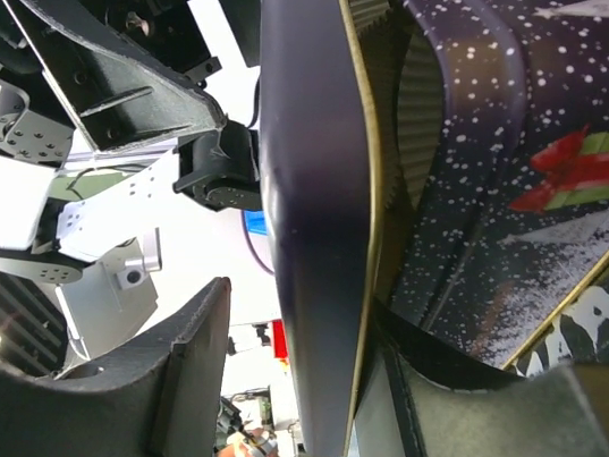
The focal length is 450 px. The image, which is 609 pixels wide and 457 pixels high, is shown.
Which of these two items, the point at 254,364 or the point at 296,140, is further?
the point at 254,364

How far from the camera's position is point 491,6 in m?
0.082

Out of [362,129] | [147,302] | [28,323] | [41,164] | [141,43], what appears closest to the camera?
[362,129]

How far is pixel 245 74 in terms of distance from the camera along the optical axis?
2.398 feet

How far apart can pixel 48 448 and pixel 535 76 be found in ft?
0.282

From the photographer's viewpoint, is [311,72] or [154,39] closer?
[311,72]

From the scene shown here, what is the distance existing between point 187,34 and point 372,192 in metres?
0.259

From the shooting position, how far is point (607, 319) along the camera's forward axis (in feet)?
0.382

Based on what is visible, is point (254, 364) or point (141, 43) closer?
point (141, 43)

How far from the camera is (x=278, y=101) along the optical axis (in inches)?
2.84

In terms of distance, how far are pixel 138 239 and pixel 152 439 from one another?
0.843m

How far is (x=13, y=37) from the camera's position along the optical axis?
0.270 m

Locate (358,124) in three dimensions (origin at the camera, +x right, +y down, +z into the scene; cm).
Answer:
(0.8, -1.6, 6.7)

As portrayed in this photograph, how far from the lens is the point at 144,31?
0.850ft

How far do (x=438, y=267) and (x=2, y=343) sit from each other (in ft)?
13.323

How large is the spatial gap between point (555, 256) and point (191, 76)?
0.239m

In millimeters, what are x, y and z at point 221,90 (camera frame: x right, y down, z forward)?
(-142, -236, 750)

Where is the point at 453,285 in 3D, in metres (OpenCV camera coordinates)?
(0.037, 0.014, 0.113)

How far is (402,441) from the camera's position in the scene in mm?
72

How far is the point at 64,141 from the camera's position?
343 millimetres

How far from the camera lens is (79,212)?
0.505 meters

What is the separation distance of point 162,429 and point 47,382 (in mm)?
36

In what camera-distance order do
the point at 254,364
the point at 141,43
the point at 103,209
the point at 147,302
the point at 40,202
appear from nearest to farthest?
1. the point at 141,43
2. the point at 40,202
3. the point at 103,209
4. the point at 147,302
5. the point at 254,364
